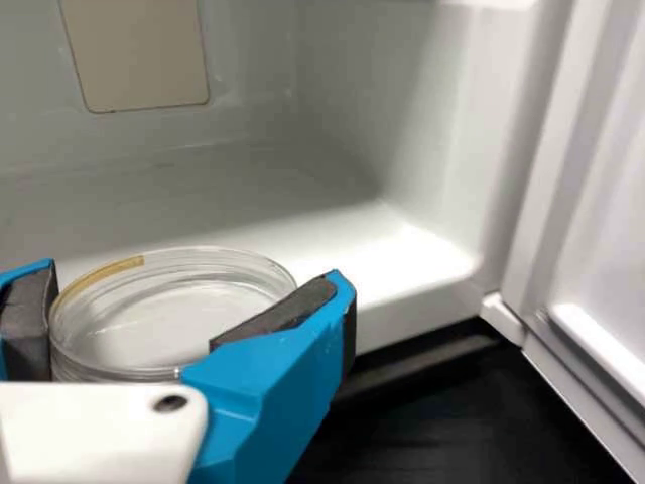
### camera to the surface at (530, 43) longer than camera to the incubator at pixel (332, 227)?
nope

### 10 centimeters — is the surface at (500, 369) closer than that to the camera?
nope

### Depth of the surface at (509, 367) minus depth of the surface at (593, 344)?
Something like 10 centimeters.

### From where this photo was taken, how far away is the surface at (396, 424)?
Its depth is about 27 centimeters.

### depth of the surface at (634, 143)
Roughly 18 centimeters.

